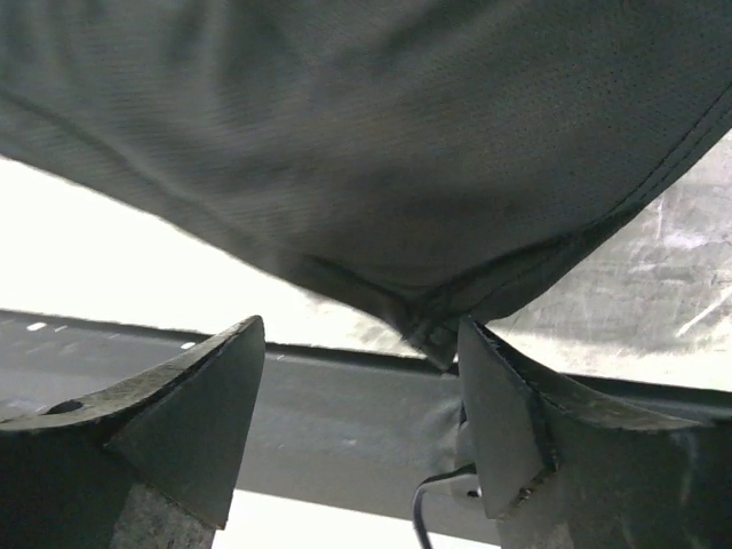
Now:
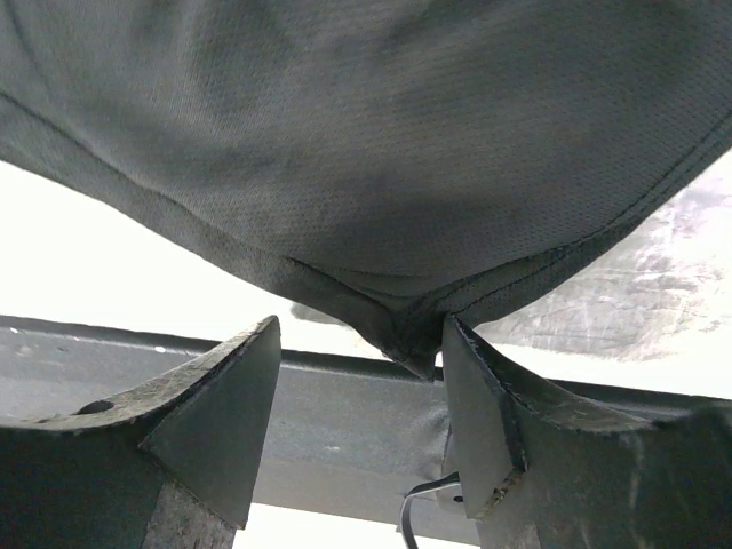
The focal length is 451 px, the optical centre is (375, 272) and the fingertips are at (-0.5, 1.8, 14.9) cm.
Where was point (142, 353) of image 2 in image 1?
[170, 350]
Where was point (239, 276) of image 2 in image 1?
[265, 273]
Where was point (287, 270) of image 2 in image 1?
[307, 266]
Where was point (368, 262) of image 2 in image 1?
[381, 256]
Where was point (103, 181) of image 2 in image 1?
[143, 191]
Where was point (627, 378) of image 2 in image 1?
[631, 370]
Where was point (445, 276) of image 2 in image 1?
[455, 266]
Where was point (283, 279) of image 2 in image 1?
[304, 275]
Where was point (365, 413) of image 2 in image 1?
[378, 407]
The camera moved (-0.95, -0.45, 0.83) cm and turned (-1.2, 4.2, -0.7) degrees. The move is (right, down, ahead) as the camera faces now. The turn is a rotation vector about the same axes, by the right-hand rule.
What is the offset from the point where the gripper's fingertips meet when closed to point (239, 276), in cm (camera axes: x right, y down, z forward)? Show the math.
Match in image 1: (265, 273)
Lens distortion: small
Corrected for the turn = (265, 273) rotated by (1.2, -4.2, 0.7) degrees = (229, 262)
Parallax in y = 262 − 276 = -14 px
Pixels from centre = 262 − 272 = -10 px
Depth = (focal length × move down − pixels from centre × move ahead) / parallax = (451 × (-0.45) − (-10) × 0.83) / (-14) = (-202.95 − (-8.3)) / (-14) = -194.65 / (-14) = 13.9 cm
Right of the camera = (x − centre x) × depth / focal length = (239 − 375) × 13.9 / 451 = -4.2 cm
Down from the camera = (y − centre y) × depth / focal length = (276 − 272) × 13.9 / 451 = 0.1 cm
Offset = (right, down, depth) − fingertips = (-4.2, 0.1, 13.9) − (-0.5, 1.8, 14.9) = (-3.7, -1.7, -1.0) cm
Would the fingertips close on that exact spot? no
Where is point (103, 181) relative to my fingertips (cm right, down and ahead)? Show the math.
Match in image 1: (143, 191)
Lens distortion: small
Corrected for the turn = (143, 191) rotated by (1.2, -4.2, 0.7) degrees = (100, 174)
Parallax in y = 174 − 181 = -7 px, too small to triangulate
Depth by eye ≈ 13.5 cm
Right of the camera ≈ -8.3 cm
Down from the camera ≈ -2.8 cm
Offset = (right, down, depth) − fingertips = (-8.3, -2.8, 13.5) − (-0.5, 1.8, 14.9) = (-7.8, -4.6, -1.4) cm
Would the fingertips close on that exact spot? no
